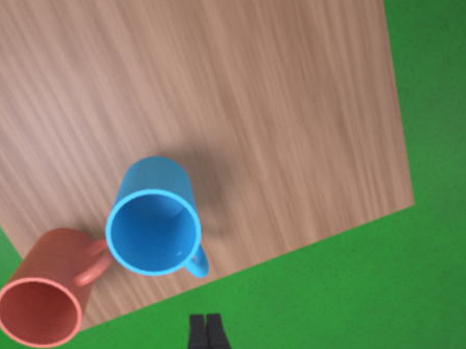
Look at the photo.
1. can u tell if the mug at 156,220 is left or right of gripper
left
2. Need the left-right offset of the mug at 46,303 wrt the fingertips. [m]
left by 0.134
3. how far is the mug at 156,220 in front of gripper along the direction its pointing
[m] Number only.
0.220
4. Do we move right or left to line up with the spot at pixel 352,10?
right
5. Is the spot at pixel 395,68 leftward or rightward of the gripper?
right
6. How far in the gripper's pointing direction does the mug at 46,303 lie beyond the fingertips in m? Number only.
0.183
